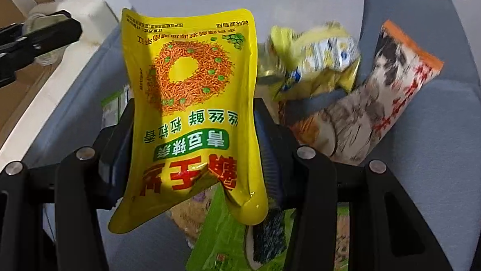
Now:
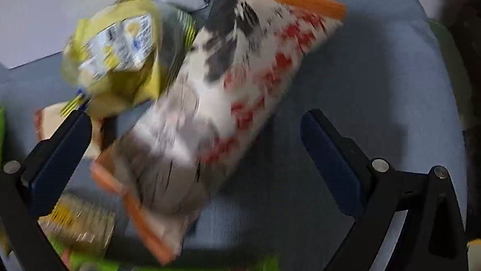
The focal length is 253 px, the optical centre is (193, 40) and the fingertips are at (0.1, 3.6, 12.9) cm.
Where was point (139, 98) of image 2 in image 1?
[318, 91]
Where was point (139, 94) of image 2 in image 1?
[318, 89]
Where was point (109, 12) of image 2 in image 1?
[325, 29]
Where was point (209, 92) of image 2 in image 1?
[384, 91]
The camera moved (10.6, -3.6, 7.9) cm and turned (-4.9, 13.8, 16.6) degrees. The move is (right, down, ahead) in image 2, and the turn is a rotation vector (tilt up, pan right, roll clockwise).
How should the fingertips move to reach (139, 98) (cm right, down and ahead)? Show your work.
In image 1: (318, 91)
Lens distortion: too large to triangulate
Depth ≈ 16.2 cm
Right of the camera ≈ -3.5 cm
Down from the camera ≈ 3.9 cm
Offset = (right, down, depth) − fingertips = (-3.5, 3.9, 16.2) − (0.1, 3.6, 12.9) = (-3.6, 0.3, 3.3) cm
If I closed now, would that point be between the fingertips? no
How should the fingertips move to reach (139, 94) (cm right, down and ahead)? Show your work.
In image 1: (318, 89)
Lens distortion: too large to triangulate
Depth ≈ 15.6 cm
Right of the camera ≈ -3.4 cm
Down from the camera ≈ 3.5 cm
Offset = (right, down, depth) − fingertips = (-3.4, 3.5, 15.6) − (0.1, 3.6, 12.9) = (-3.5, -0.1, 2.7) cm
If I closed now, would that point be between the fingertips? no
